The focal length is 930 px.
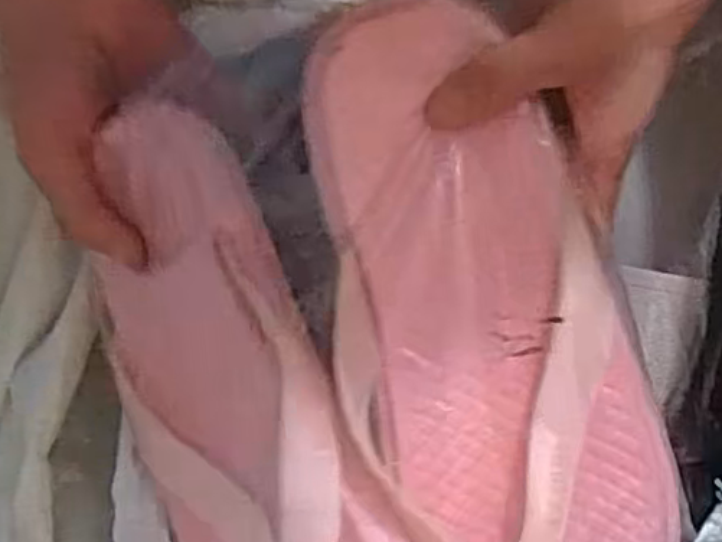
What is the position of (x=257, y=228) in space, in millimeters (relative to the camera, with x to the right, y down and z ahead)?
(-38, -15, 366)

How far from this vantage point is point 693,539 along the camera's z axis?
334 millimetres

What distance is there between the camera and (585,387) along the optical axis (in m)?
0.32

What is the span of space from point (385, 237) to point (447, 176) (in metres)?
0.03

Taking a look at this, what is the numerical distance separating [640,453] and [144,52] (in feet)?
0.84

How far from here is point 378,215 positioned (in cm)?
32.2

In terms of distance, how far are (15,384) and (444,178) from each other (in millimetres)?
215

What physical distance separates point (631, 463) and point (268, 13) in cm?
28.5

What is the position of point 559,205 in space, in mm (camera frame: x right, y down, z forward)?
(69, -22, 319)

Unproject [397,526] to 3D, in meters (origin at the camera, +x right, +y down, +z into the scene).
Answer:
(0.013, 0.087, 0.313)

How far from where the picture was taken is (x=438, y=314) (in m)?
0.32

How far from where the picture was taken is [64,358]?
41.4 centimetres

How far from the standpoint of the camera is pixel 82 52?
401mm

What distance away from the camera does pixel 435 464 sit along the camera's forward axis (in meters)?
0.33

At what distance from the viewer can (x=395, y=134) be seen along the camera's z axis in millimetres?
324

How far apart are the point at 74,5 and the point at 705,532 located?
0.32 m

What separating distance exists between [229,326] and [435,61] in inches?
4.75

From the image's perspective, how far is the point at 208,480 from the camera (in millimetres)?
362
